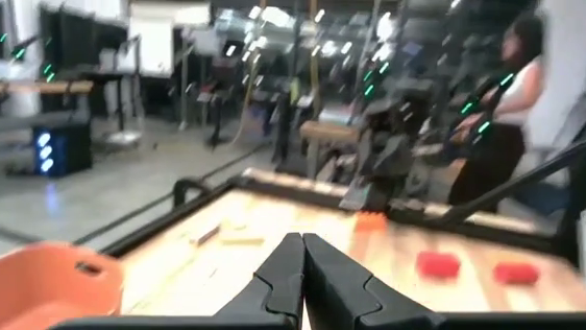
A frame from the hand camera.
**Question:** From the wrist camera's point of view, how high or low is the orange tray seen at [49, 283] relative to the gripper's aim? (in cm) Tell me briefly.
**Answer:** Estimate: 18.4 centimetres down.

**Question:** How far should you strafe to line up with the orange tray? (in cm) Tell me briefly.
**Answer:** Probably 27.3 centimetres left.

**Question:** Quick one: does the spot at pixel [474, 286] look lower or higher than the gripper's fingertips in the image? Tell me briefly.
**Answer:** In the image, the spot at pixel [474, 286] appears lower than the gripper's fingertips.

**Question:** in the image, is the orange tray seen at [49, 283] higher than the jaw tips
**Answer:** No.

